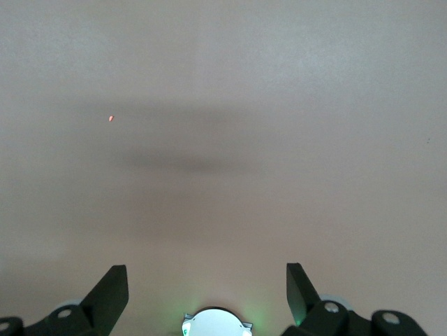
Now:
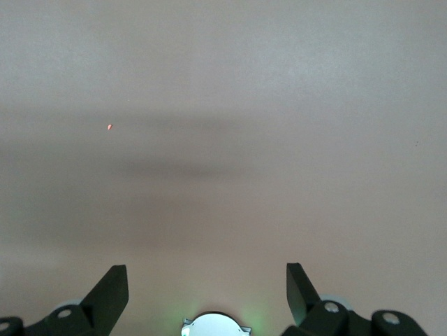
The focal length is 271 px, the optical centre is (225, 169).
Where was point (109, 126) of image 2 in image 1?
[110, 117]
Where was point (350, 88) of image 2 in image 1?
[361, 82]
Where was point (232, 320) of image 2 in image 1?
[234, 315]
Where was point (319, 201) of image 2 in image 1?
[325, 198]
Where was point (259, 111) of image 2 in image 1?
[266, 104]
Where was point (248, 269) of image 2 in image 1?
[251, 266]
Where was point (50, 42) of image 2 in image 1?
[49, 28]
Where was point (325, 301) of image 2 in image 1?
on the gripper
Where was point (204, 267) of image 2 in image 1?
[206, 262]
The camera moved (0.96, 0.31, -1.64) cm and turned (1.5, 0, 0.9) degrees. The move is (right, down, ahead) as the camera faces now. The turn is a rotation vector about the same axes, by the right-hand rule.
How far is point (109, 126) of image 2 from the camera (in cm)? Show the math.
In image 1: (110, 117)
Lens distortion: small
Corrected for the turn = (110, 117) rotated by (-1.5, 0, -0.9) degrees = (110, 126)
Shift in x = 110 − 109 = 1 px, too small to triangulate
Estimated depth ≈ 60.4 cm
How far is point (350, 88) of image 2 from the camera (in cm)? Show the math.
In image 1: (361, 82)
Lens distortion: small
Corrected for the turn = (361, 82) rotated by (-1.5, 0, -0.9) degrees = (359, 88)
Shift in x = 359 − 350 = 9 px, too small to triangulate
Estimated depth ≈ 52.9 cm
